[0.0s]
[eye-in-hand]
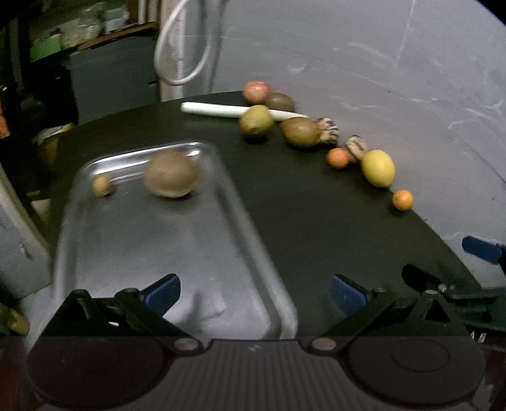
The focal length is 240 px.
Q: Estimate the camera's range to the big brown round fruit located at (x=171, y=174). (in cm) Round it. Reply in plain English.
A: As far as I can tell, the big brown round fruit located at (x=171, y=174) is 24 centimetres from the camera.
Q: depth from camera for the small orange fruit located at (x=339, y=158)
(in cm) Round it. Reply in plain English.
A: In this image, the depth of the small orange fruit located at (x=339, y=158) is roughly 34 centimetres.
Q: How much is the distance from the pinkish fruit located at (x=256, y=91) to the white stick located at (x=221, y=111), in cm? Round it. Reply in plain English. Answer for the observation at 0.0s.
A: Taking depth into account, the pinkish fruit located at (x=256, y=91) and the white stick located at (x=221, y=111) are 11 centimetres apart.
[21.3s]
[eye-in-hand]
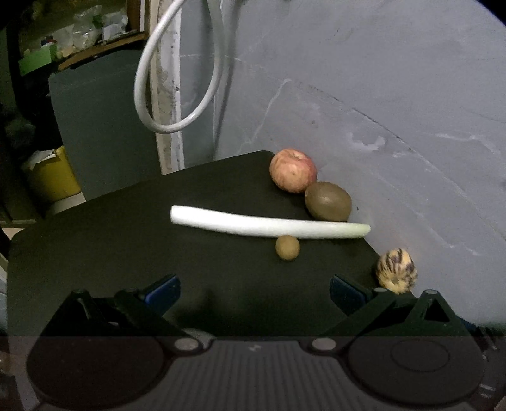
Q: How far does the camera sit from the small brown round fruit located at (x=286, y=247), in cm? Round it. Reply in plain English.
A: The camera is separated from the small brown round fruit located at (x=286, y=247) by 25 centimetres.
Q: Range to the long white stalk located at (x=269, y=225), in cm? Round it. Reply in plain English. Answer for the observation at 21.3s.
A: The camera is separated from the long white stalk located at (x=269, y=225) by 26 centimetres.
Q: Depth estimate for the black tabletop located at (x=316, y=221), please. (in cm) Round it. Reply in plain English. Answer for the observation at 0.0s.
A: From the lens, the black tabletop located at (x=316, y=221) is about 27 centimetres away.
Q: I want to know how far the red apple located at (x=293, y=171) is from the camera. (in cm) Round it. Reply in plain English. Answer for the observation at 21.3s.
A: The distance between the lens and the red apple located at (x=293, y=171) is 31 centimetres.
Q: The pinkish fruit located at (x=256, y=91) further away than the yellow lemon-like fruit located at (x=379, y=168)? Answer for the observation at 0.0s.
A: yes
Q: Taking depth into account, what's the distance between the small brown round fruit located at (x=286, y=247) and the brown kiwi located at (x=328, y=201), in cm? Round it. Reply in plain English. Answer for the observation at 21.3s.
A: The small brown round fruit located at (x=286, y=247) and the brown kiwi located at (x=328, y=201) are 8 centimetres apart.
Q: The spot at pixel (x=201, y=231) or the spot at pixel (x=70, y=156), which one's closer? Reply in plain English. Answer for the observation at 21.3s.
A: Of the spot at pixel (x=70, y=156) and the spot at pixel (x=201, y=231), the lower depth value goes to the spot at pixel (x=201, y=231).
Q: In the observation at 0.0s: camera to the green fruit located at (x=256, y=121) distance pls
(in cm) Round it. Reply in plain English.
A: The green fruit located at (x=256, y=121) appears at a camera distance of 34 centimetres.
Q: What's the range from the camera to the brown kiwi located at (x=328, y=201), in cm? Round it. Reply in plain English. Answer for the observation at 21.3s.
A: Seen from the camera, the brown kiwi located at (x=328, y=201) lies at a depth of 28 centimetres.
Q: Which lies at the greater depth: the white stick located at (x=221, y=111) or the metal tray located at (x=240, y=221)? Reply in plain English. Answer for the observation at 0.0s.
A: Of the white stick located at (x=221, y=111) and the metal tray located at (x=240, y=221), the one with the larger depth is the white stick.
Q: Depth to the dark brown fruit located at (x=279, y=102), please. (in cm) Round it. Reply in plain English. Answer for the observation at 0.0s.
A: As far as I can tell, the dark brown fruit located at (x=279, y=102) is 43 centimetres from the camera.
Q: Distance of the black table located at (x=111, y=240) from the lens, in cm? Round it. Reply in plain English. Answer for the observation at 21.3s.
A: Measured from the camera, the black table located at (x=111, y=240) is 24 centimetres away.
